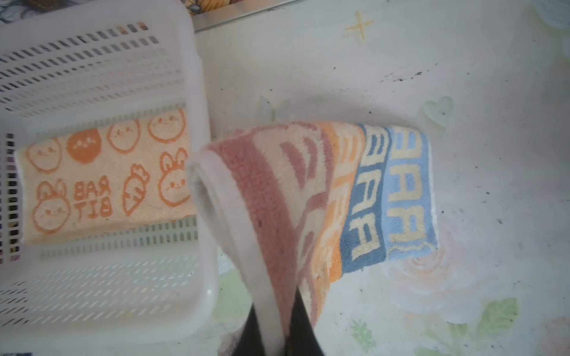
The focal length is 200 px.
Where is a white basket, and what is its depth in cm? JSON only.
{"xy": [101, 62], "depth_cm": 21.5}
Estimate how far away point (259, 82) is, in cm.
26.2
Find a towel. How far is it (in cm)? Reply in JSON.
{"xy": [104, 178], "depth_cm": 24.8}
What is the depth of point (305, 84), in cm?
25.5
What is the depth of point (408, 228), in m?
0.208
